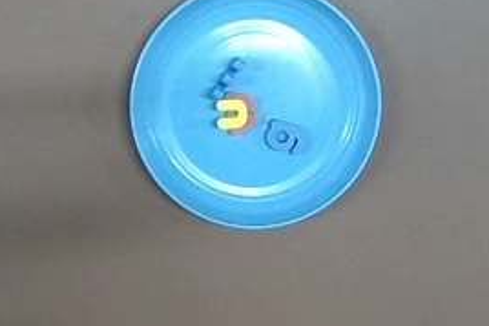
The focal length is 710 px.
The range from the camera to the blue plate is 57.0 cm.
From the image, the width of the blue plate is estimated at 19.7 cm.
